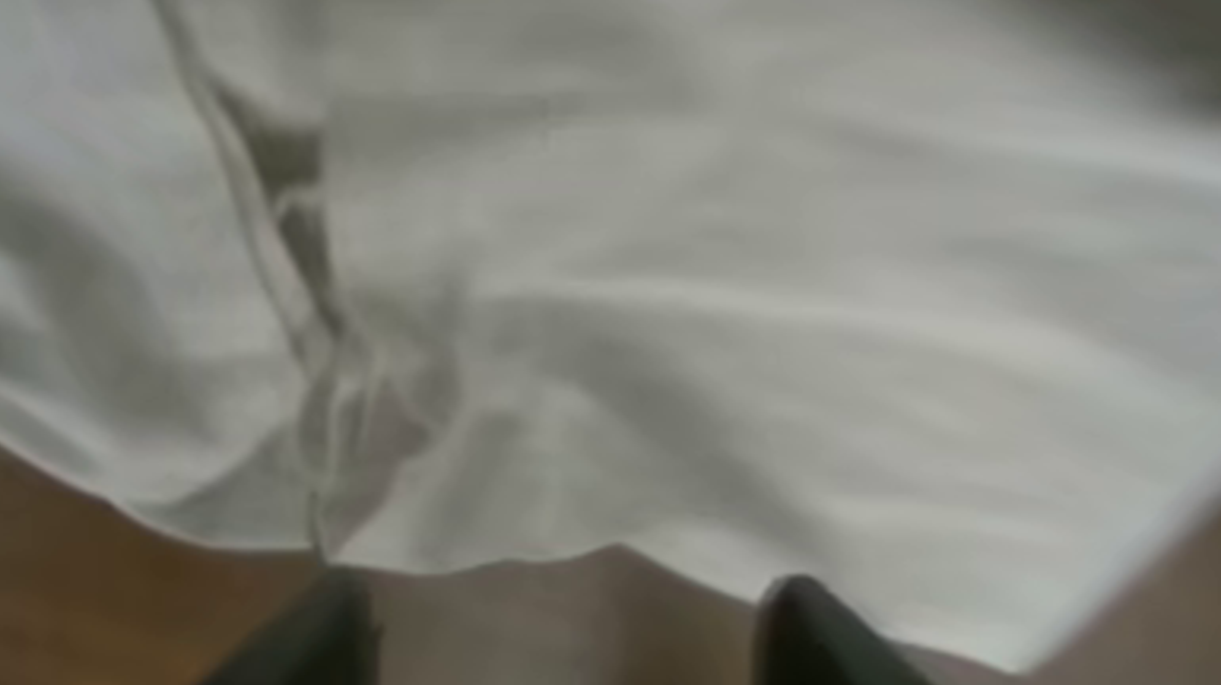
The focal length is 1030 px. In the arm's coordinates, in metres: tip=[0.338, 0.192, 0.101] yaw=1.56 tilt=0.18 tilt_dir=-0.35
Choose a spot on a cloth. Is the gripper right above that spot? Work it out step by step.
Cloth: pixel (512, 128)
Spot straight below the gripper: (595, 191)
Offset right in the picture ≈ -0.012 m
Offset up in the picture ≈ 0.012 m
Picture right, in the arm's axes = (cos(yaw), sin(yaw)) = (cos(1.56), sin(1.56)) = (0.011, 1.000)
Picture up, in the arm's axes = (-sin(yaw), cos(yaw)) = (-1.000, 0.011)
Move = offset right × picture right + offset up × picture up = -0.012 × (0.011, 1.000) + 0.012 × (-1.000, 0.011) = (-0.012, -0.012) m
Target = tip + move = (0.338, 0.192) + (-0.012, -0.012) = (0.326, 0.180) m
Distance to move = √((-0.012)² + (-0.012)²) = 0.017 m
Lined up (within 0.02 m)? 0.017 < 0.02, so yes
